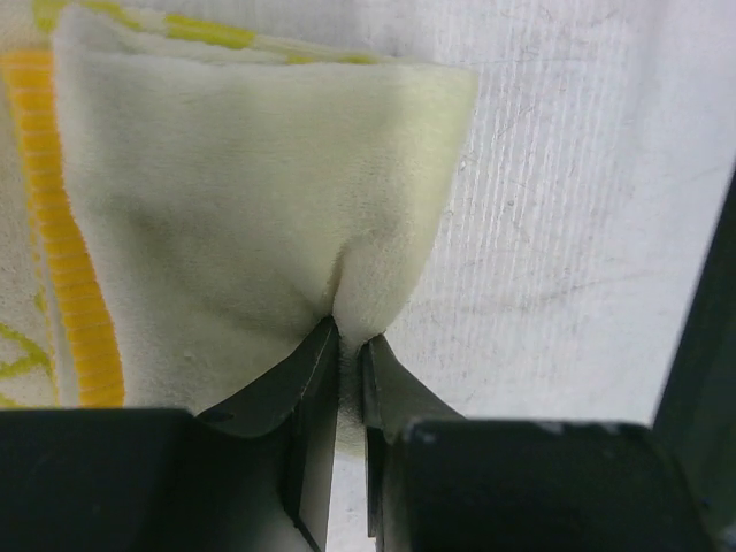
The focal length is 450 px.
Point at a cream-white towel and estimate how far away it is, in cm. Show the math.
Location: (254, 200)
Endpoints: (71, 201), (425, 258)
Apparent span = sqrt((425 - 71)^2 + (258 - 201)^2) = 359 px
Real span: about 10.5 cm
Depth = focal length * real span / apparent span = 450 * 10.5 / 359 = 13.2 cm
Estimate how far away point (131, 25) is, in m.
0.106
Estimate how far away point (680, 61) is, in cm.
17.5
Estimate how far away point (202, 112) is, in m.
0.112
